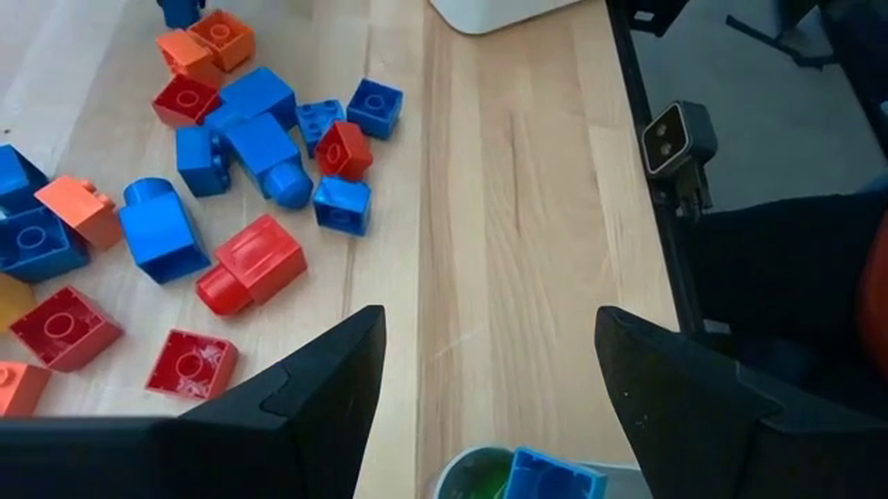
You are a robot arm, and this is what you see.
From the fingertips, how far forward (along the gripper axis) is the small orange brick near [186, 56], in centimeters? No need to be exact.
23 centimeters
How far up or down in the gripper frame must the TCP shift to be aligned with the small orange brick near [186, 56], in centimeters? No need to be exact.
8 centimeters up
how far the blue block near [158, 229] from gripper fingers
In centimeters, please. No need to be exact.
22 centimeters
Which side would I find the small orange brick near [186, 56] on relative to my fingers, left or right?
left
